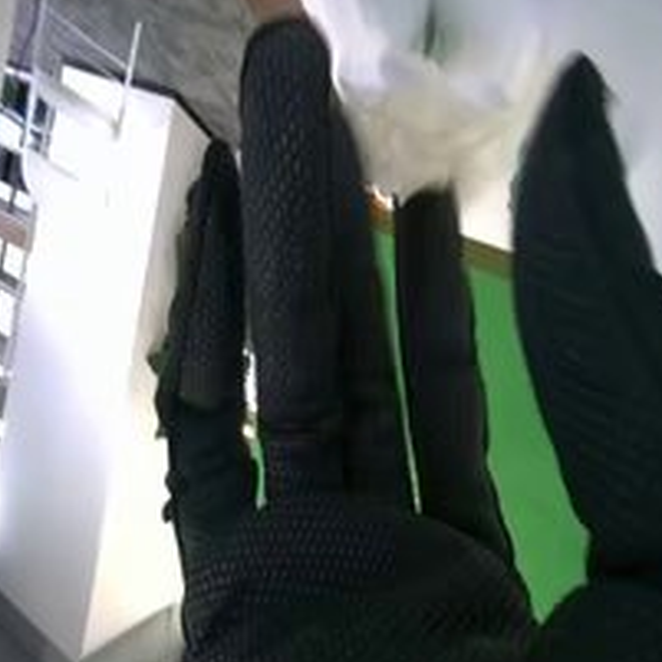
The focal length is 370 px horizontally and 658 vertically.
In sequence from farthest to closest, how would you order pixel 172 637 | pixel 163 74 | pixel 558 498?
pixel 172 637, pixel 163 74, pixel 558 498

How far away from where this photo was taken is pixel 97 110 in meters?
2.272

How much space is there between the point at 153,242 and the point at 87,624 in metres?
1.596

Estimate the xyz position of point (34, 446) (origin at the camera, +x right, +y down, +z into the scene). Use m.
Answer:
(-2.205, 0.484, 2.834)

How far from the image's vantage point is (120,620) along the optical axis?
2.980 metres

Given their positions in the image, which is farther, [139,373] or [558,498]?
[139,373]

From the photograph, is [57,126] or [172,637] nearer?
[57,126]

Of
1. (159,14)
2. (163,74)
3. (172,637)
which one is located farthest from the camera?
(172,637)

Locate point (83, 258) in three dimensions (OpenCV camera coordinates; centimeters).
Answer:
(-184.7, -30.5, 284.5)

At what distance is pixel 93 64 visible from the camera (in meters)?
2.846

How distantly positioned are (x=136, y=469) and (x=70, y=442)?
449 mm

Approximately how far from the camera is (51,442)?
2805mm

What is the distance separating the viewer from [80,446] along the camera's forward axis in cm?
275.3

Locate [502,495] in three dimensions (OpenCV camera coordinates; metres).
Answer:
(0.500, 0.271, 1.060)

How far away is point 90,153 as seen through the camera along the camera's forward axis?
2674 mm

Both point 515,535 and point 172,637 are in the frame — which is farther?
point 172,637

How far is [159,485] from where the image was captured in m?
3.169

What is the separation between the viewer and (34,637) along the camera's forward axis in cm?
275.1

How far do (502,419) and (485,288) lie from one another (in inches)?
8.91

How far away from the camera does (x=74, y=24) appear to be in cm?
254.0

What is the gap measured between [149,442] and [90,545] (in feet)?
1.792

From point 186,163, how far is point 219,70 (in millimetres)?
745

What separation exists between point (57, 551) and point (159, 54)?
6.948 ft
